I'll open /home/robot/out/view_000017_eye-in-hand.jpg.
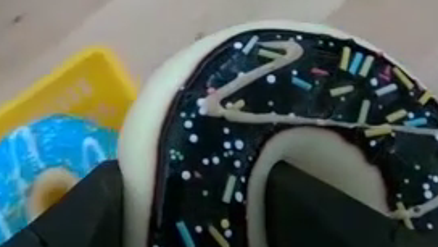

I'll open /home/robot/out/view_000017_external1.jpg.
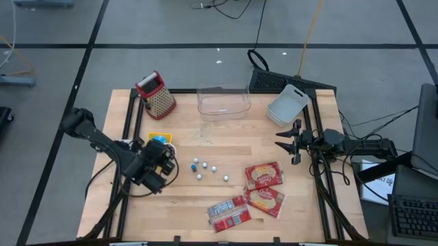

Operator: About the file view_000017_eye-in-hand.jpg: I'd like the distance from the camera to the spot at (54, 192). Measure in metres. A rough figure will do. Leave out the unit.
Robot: 0.23
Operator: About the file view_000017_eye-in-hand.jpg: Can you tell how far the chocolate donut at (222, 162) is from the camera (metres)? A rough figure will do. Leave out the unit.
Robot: 0.09
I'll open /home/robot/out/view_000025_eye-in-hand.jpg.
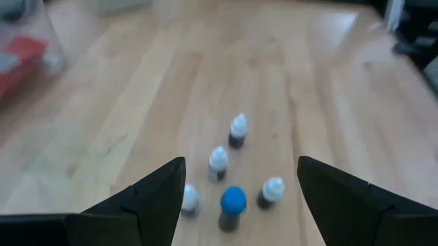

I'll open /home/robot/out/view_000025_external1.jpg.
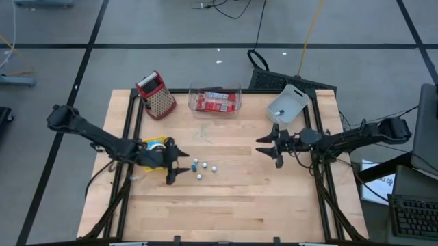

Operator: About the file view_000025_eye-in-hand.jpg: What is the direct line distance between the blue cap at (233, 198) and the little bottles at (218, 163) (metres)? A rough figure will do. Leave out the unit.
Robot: 0.05
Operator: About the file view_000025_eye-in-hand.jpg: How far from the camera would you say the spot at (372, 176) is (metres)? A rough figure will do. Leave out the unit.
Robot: 0.26
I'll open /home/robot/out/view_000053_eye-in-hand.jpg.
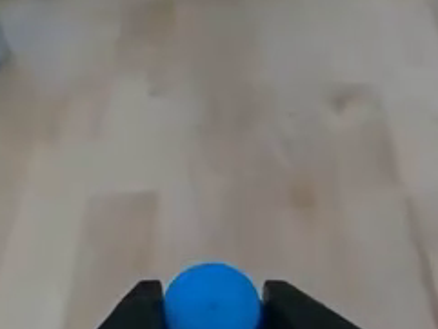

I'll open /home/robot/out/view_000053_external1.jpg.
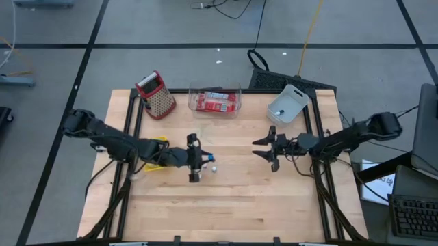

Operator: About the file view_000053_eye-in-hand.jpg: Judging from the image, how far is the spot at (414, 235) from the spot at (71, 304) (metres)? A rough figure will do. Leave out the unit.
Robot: 0.19
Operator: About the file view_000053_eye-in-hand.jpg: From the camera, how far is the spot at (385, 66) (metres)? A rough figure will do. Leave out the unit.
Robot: 0.41
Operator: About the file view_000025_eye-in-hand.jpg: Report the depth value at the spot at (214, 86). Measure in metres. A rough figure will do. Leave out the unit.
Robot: 0.33
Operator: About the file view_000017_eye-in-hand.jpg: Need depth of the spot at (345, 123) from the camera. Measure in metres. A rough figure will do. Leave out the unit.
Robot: 0.10
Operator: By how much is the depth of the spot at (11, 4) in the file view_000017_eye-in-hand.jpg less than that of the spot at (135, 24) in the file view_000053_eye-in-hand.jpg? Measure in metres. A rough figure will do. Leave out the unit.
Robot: 0.17
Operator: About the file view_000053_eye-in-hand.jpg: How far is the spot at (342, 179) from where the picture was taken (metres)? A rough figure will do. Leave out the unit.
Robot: 0.35
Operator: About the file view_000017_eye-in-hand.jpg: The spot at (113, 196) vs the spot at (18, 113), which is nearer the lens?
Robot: spot at (113, 196)
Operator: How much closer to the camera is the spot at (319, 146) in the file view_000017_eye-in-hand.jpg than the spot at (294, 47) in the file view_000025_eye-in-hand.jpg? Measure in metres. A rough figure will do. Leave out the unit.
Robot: 0.32
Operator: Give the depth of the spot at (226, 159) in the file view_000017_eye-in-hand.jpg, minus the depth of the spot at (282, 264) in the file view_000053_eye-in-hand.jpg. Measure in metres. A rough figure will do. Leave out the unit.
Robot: -0.22
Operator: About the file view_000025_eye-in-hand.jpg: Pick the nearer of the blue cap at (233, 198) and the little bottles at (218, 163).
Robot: blue cap
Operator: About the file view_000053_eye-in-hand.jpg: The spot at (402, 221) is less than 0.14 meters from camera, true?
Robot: no
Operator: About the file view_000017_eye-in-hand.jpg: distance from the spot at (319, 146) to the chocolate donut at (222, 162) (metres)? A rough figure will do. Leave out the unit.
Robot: 0.02
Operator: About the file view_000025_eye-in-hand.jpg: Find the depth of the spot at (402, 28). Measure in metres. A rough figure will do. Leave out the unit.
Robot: 0.56
